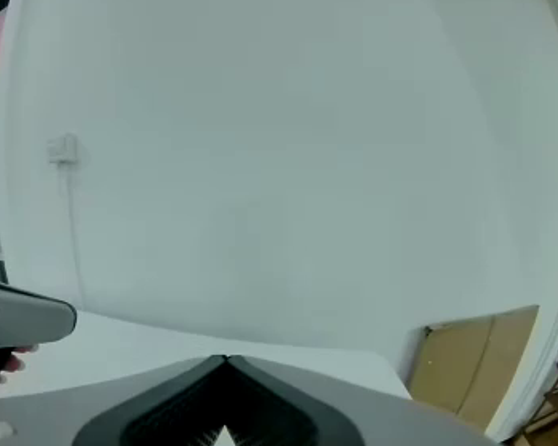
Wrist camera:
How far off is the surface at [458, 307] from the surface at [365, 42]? 78.2 centimeters
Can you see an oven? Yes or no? no
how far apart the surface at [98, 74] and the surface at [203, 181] 44.6 centimeters
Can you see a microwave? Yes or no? no
